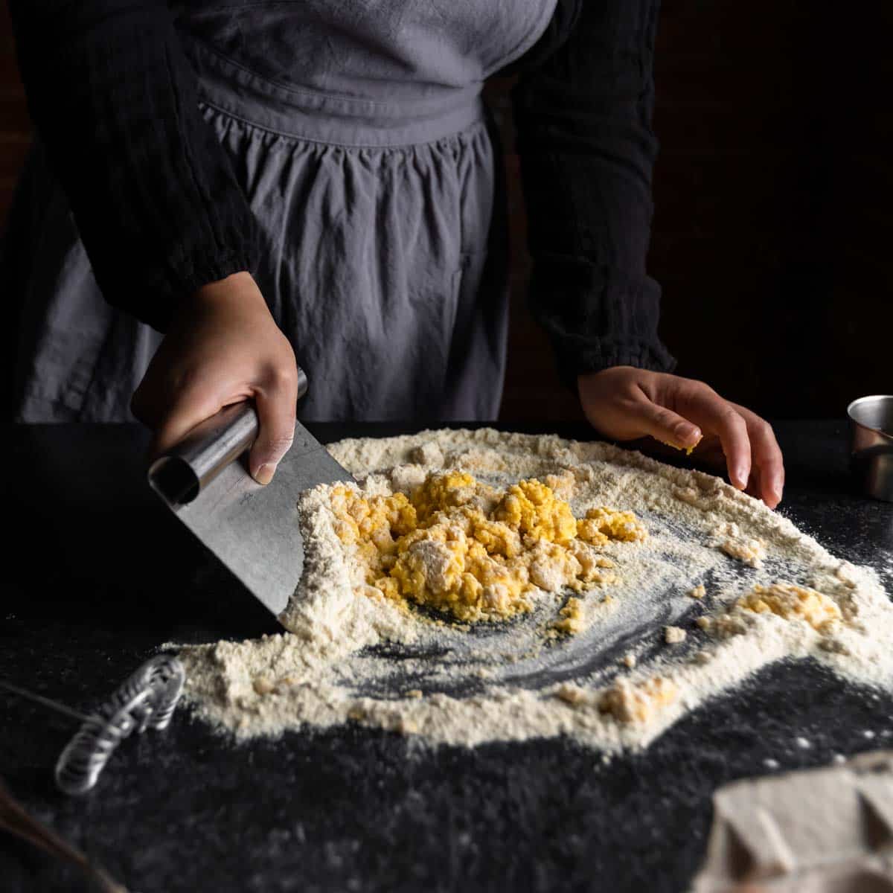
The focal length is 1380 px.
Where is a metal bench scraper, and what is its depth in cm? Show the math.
Position in the image: (242, 501)
Endpoints: (204, 423), (293, 590)
Apparent span = √((293 − 204)² + (590 − 423)²) = 189 px
Actual span ≈ 12.8 cm
Distance from the camera = focal length × actual span ÷ apparent span = 1380 × 12.8 ÷ 189 = 93.5 cm
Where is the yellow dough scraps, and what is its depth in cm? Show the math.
Position in the image: (479, 544)
Endpoints: (335, 530), (643, 539)
Apparent span = √((643 − 335)² + (539 − 530)²) = 308 px
Actual span ≈ 22.2 cm
Distance from the camera = focal length × actual span ÷ apparent span = 1380 × 22.2 ÷ 308 = 99.5 cm
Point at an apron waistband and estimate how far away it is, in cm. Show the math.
Position in the image: (327, 108)
Endpoints: (199, 86), (483, 119)
Apparent span = √((483 − 199)² + (119 − 86)²) = 286 px
Actual span ≈ 24.8 cm
Distance from the camera = focal length × actual span ÷ apparent span = 1380 × 24.8 ÷ 286 = 119.7 cm
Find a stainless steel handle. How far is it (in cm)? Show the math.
Position in the image: (207, 451)
Endpoints: (157, 492), (303, 372)
Apparent span = √((303 − 157)² + (492 − 372)²) = 189 px
Actual span ≈ 12.1 cm
Distance from the camera = focal length × actual span ÷ apparent span = 1380 × 12.1 ÷ 189 = 88.3 cm
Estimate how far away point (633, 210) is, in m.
1.285
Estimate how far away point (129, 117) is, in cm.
101.3
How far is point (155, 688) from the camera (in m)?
0.823
